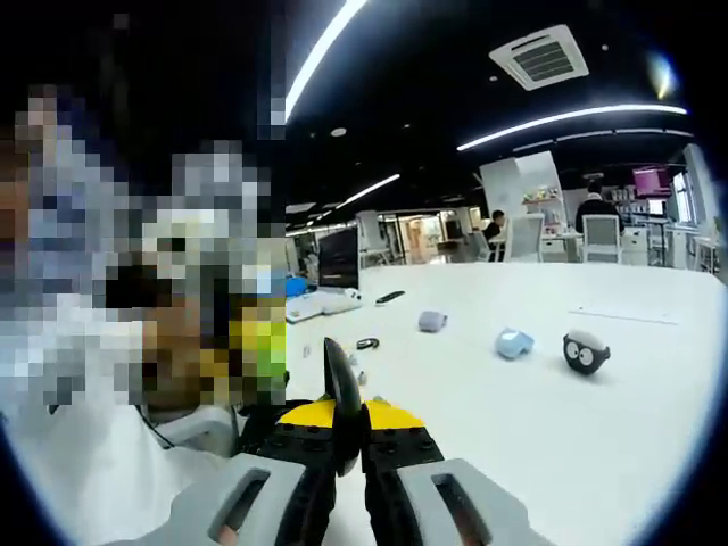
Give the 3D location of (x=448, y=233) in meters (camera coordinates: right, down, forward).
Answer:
(2.023, -1.165, 4.798)

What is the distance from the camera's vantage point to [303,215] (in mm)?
5031

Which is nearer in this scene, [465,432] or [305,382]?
[465,432]

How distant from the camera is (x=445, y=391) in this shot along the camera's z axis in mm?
257

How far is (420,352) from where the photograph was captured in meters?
0.377

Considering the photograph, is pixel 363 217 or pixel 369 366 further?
pixel 363 217

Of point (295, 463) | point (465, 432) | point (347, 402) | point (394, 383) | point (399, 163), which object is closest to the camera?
point (295, 463)

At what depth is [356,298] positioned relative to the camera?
741 millimetres

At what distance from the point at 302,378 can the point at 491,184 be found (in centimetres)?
539.0

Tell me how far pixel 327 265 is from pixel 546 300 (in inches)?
32.13

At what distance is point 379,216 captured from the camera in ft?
16.490

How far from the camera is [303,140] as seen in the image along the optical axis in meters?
2.942

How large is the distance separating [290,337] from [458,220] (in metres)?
5.083

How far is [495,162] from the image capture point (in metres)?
3.940

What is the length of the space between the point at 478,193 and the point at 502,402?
5513 mm

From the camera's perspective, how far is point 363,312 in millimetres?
682

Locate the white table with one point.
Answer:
(637, 455)

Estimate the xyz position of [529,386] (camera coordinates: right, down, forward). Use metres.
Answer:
(0.205, 0.115, 0.209)
